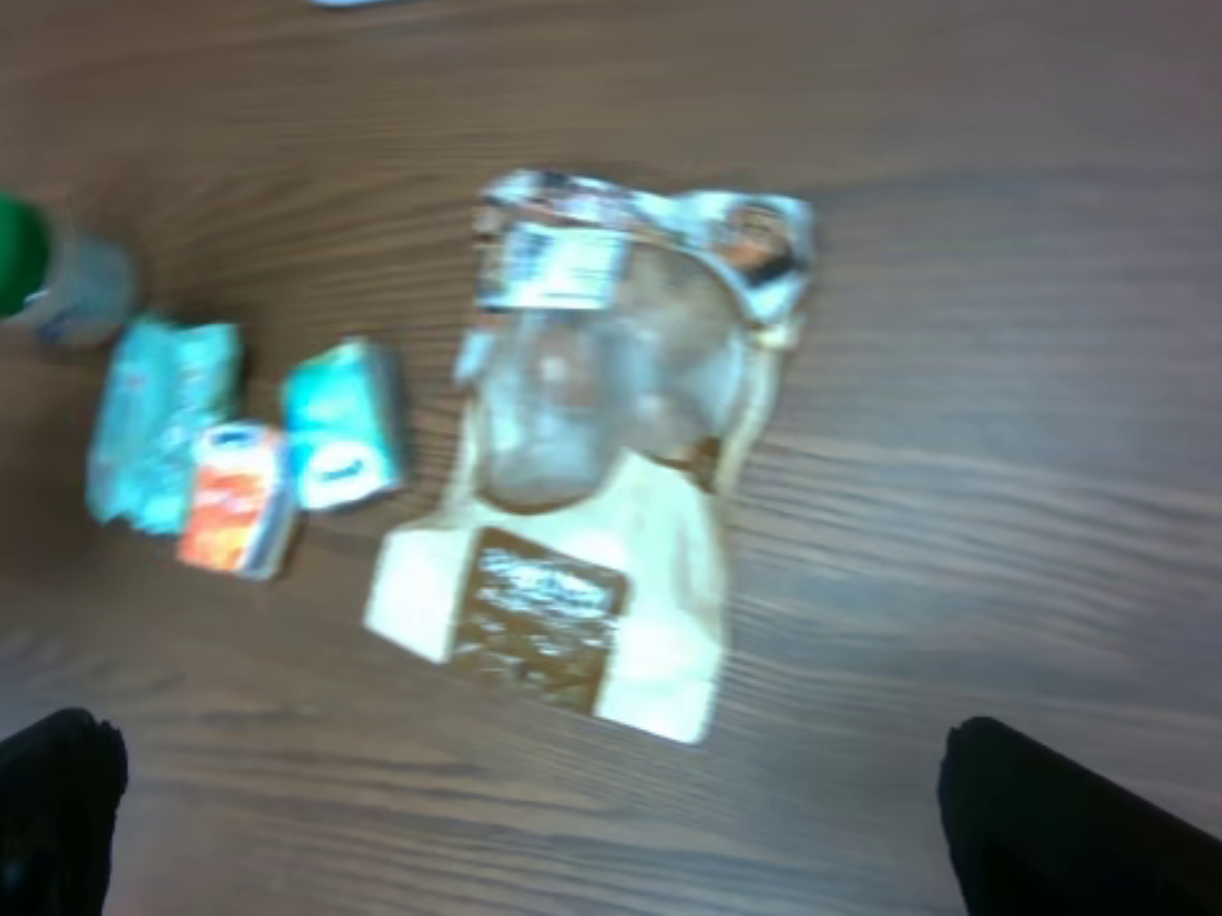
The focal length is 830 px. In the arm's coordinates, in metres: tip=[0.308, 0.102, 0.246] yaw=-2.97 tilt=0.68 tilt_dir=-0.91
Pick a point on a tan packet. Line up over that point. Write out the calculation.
Tan packet: pixel (549, 585)
Where the gripper would land: (775, 636)
Offset right in the image ≈ -0.084 m
Offset up in the image ≈ 0.020 m
Image right, in the arm's axes = (cos(yaw), sin(yaw)) = (cos(-2.97), sin(-2.97)) = (-0.985, -0.171)
Image up, in the arm's axes = (-sin(yaw), cos(yaw)) = (0.171, -0.985)
Move = offset right × image right + offset up × image up = -0.084 × (-0.985, -0.171) + 0.020 × (0.171, -0.985) = (0.086, -0.005) m
New position = tip + move = (0.308, 0.102) + (0.086, -0.005) = (0.394, 0.097) m
Distance to move = √(0.086² + (-0.005)²) = 0.086 m
Lined up already (within 0.02 m)? 0.086 ≥ 0.02, so no
